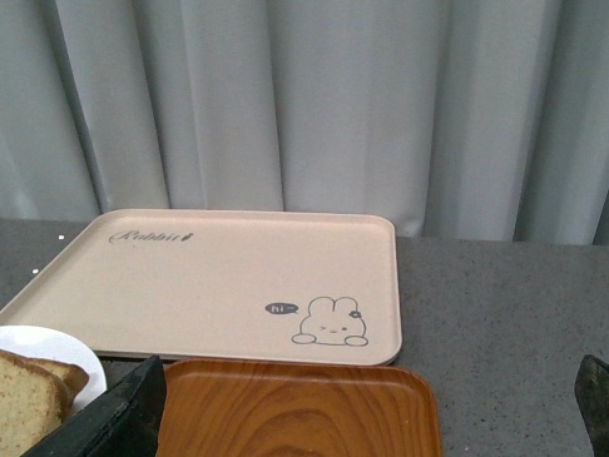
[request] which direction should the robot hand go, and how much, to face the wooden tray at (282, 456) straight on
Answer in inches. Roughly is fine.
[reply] Left by 1 in; down by 9 in.
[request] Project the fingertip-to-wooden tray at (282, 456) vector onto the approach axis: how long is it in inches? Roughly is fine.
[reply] Roughly 6 in.
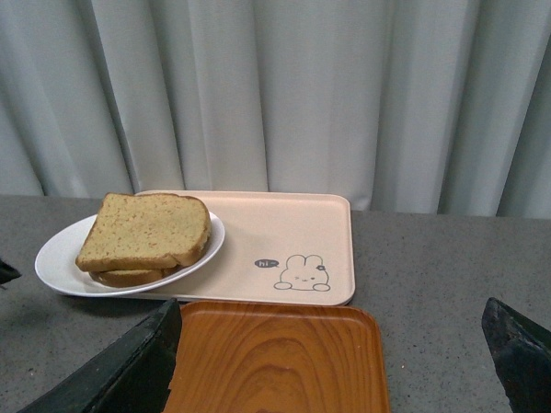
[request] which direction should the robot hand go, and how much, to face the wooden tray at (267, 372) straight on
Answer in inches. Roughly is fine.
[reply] Left by 1 in; down by 9 in.
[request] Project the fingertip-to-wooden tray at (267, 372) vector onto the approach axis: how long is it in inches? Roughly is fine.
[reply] Roughly 6 in.
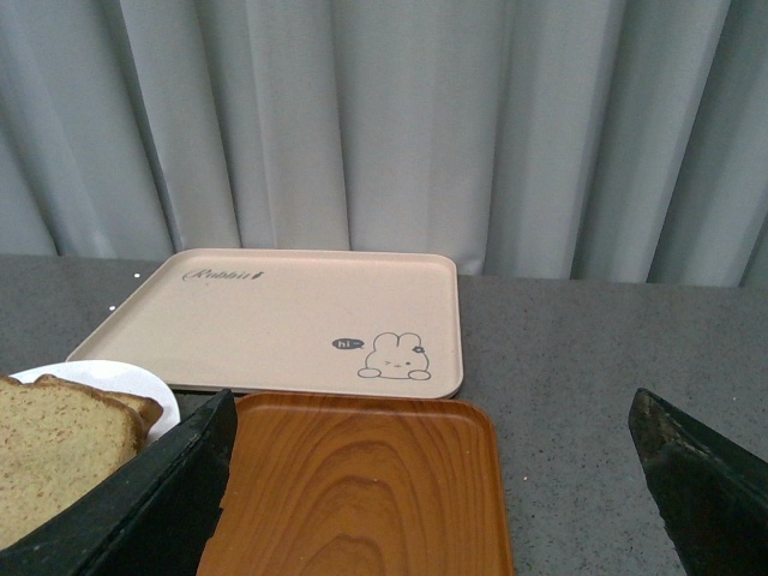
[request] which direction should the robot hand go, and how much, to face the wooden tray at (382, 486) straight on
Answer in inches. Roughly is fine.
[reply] Left by 0 in; down by 9 in.
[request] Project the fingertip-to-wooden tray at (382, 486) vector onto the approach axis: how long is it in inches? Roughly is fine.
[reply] Roughly 6 in.
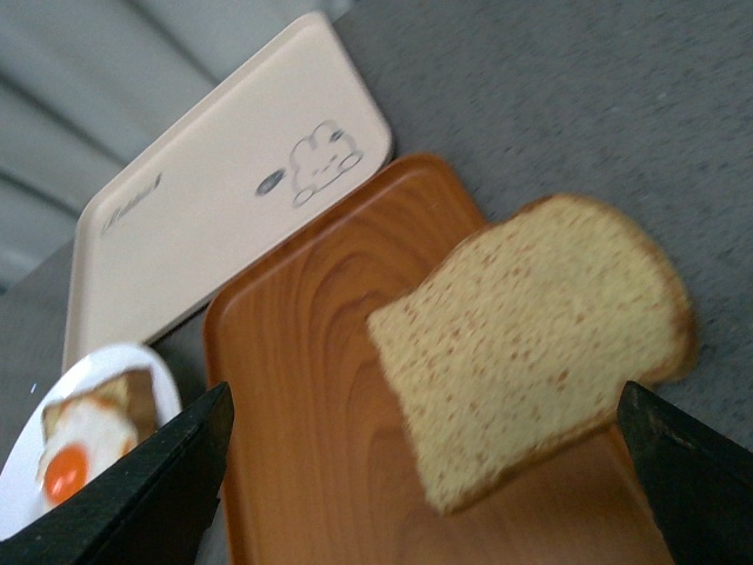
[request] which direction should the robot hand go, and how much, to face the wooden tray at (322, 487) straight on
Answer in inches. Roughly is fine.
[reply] Left by 2 in; down by 6 in.
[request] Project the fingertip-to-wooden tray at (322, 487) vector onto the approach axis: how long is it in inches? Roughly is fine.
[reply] Roughly 4 in.
